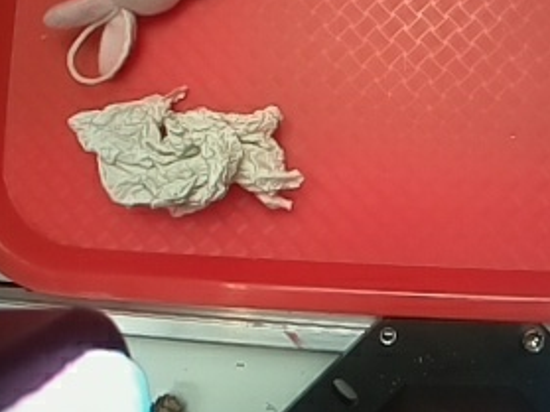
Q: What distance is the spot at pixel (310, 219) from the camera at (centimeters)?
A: 28.8 cm, roughly.
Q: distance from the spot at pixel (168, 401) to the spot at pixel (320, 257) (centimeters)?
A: approx 9.4 cm
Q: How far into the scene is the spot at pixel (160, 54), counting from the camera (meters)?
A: That's 0.295 m.
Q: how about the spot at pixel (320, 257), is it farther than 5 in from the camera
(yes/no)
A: Yes
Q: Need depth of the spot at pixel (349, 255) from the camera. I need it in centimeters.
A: I'd estimate 28.6 cm.
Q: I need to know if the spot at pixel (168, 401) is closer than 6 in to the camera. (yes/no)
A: No
